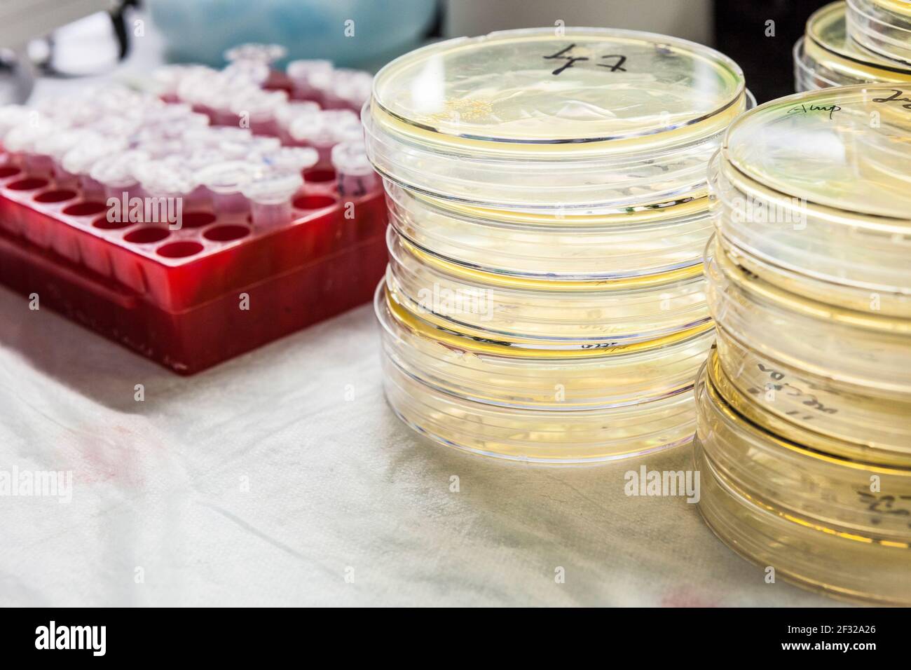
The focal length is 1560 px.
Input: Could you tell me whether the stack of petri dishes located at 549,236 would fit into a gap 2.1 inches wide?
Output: no
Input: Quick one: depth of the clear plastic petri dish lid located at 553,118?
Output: 14.6 inches
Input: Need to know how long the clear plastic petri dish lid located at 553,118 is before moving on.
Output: 3.6 inches
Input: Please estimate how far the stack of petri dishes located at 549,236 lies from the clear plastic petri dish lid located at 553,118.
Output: 1.1 inches
